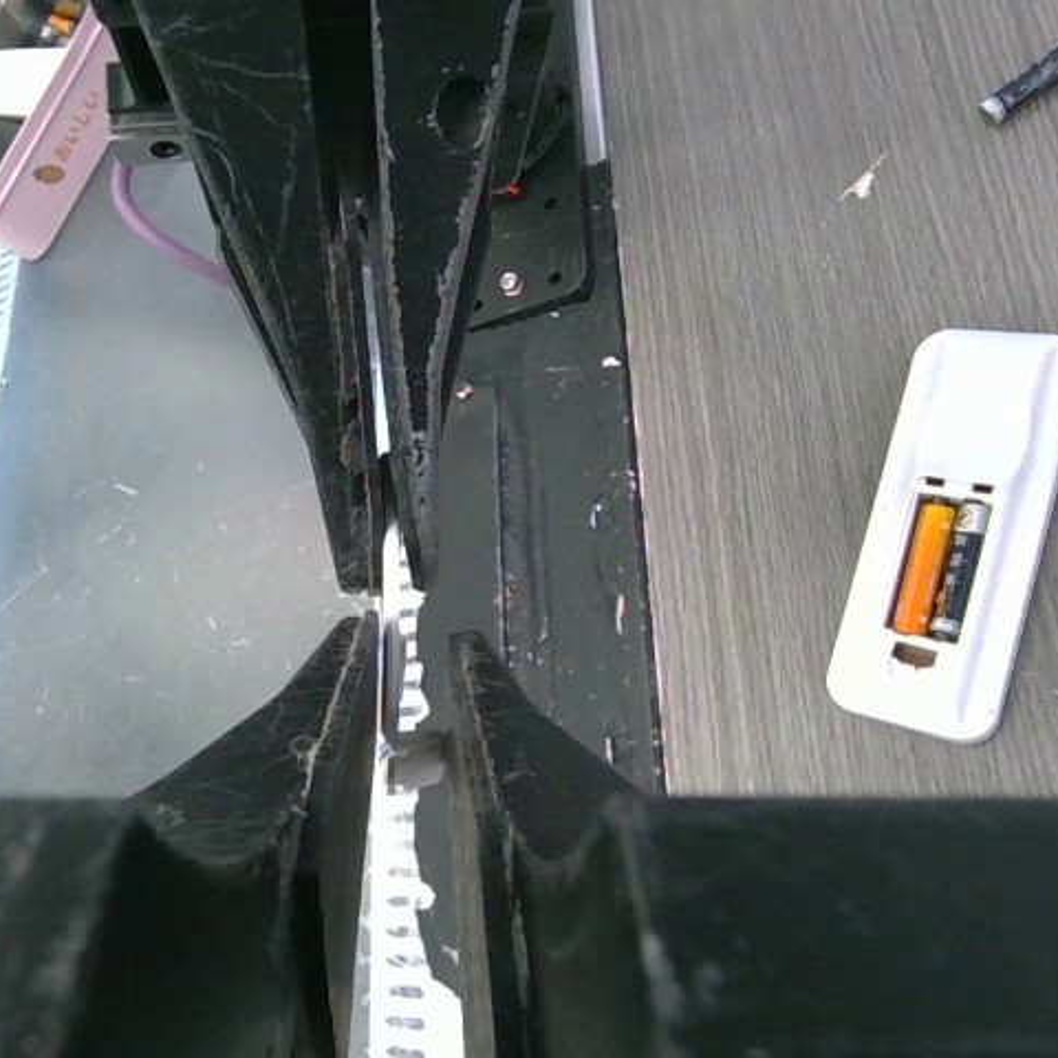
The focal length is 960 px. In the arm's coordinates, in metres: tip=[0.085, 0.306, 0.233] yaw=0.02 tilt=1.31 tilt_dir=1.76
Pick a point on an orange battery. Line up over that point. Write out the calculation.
Orange battery: pixel (924, 567)
Where the gripper would land: (767, 786)
Error right in the image: about 0.061 m
Error up in the image: about 0.060 m
Image right, in the arm's axes = (cos(yaw), sin(yaw)) = (cos(0.02), sin(0.02)) = (1.000, 0.020)
Image up, in the arm's axes = (-sin(yaw), cos(yaw)) = (-0.020, 1.000)
Move = error right * image right + error up * image up = 0.061 * (1.000, 0.020) + 0.060 * (-0.020, 1.000) = (0.060, 0.061) m
Goal = tip + move = (0.085, 0.306) + (0.060, 0.061) = (0.145, 0.367) m
Length of the move = sqrt(0.060^2 + 0.061^2) = 0.086 m
Lined up already (within 0.02 m)? 0.086 >= 0.02, so no
